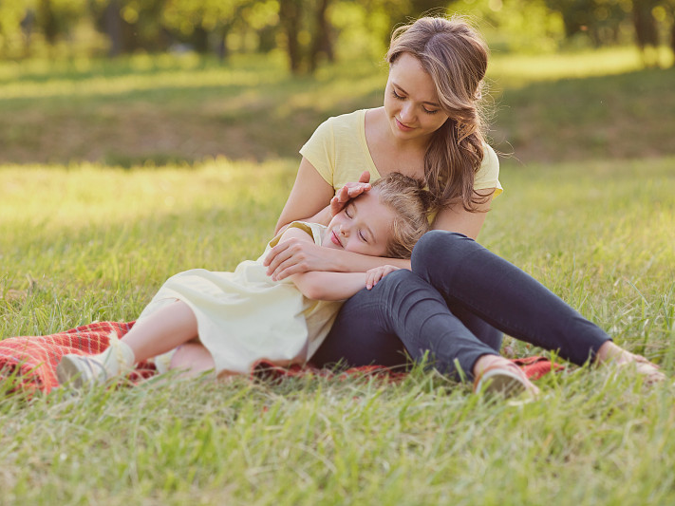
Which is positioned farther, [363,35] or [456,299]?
[363,35]

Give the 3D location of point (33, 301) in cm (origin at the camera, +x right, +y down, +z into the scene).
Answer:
(-139, 22, 350)

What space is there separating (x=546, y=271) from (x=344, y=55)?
2858 cm

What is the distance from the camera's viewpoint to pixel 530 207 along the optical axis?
682 cm

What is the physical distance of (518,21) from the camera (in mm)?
23196

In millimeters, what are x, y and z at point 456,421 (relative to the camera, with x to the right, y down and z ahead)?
(344, 487, 2238)

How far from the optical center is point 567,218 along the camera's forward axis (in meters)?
6.01

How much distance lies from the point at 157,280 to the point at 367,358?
5.59 ft

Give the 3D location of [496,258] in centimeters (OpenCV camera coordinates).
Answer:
(54, 2, 262)

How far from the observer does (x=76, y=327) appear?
3222mm

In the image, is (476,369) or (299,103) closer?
(476,369)

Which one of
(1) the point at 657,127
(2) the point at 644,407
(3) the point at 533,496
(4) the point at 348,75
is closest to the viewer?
(3) the point at 533,496

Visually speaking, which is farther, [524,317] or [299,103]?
[299,103]

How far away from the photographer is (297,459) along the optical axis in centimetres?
204

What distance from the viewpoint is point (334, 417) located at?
2184 mm

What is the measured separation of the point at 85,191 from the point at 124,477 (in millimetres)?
6247

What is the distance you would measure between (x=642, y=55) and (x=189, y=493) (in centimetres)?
1834

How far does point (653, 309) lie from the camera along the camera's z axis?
10.6 feet

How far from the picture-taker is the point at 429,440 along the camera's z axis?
2.11 meters

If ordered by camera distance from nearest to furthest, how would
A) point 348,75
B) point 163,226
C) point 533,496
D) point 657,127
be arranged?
point 533,496, point 163,226, point 657,127, point 348,75

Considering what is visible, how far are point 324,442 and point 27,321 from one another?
1.73 meters

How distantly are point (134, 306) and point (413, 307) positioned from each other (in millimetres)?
1565

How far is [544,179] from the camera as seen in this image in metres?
9.17
